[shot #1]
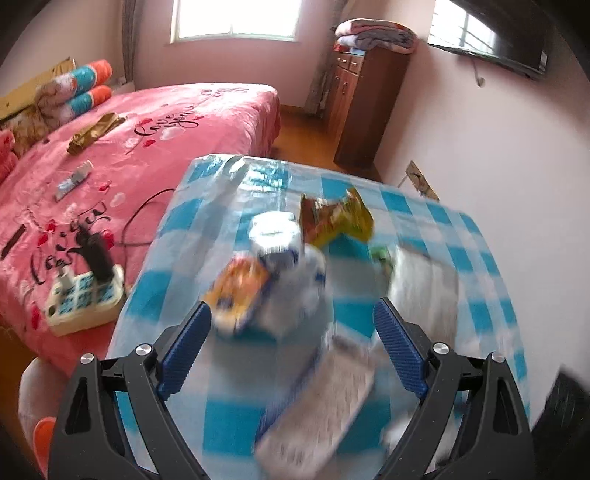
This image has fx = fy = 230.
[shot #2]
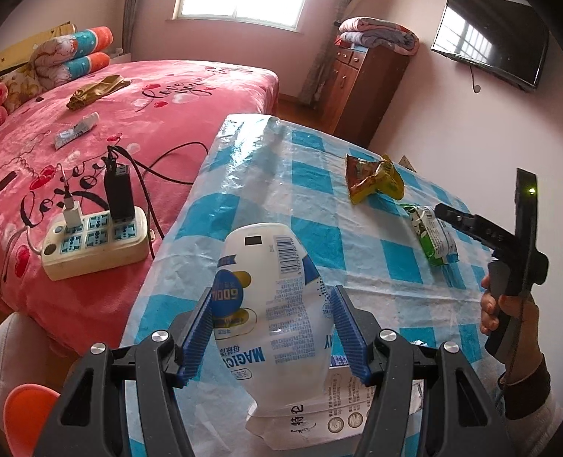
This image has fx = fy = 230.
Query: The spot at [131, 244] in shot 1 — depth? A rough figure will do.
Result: 337mm
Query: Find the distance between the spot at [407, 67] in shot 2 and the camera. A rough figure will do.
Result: 1087mm
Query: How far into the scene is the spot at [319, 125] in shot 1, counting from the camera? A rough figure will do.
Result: 2088mm
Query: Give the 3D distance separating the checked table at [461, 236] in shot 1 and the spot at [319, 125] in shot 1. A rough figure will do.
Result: 2090mm
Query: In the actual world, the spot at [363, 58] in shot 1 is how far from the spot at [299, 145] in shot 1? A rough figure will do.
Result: 868mm
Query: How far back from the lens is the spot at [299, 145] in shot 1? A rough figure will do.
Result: 1701mm
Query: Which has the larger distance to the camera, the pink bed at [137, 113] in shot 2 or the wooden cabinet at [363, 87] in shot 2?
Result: the wooden cabinet
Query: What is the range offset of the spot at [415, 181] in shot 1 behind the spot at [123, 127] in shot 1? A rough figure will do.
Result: 368mm
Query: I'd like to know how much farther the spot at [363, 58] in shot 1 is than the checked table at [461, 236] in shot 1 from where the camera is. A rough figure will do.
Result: 655mm
